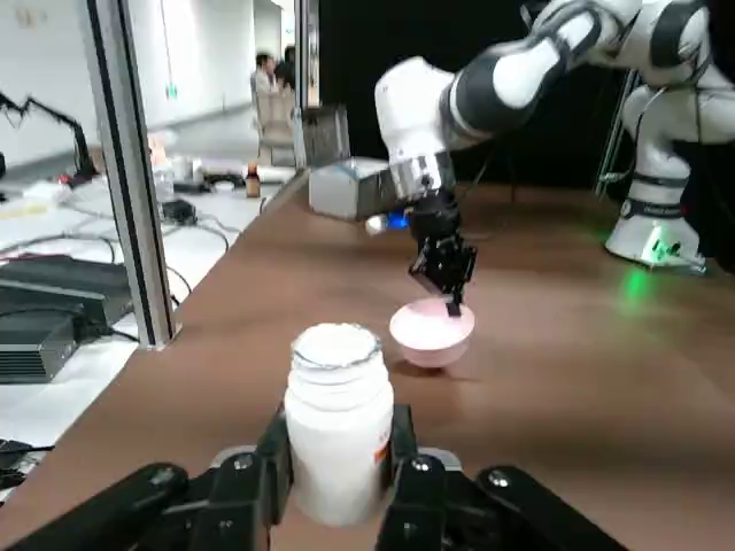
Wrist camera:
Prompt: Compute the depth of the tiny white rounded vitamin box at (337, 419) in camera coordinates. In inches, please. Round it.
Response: Its depth is about 5 inches.

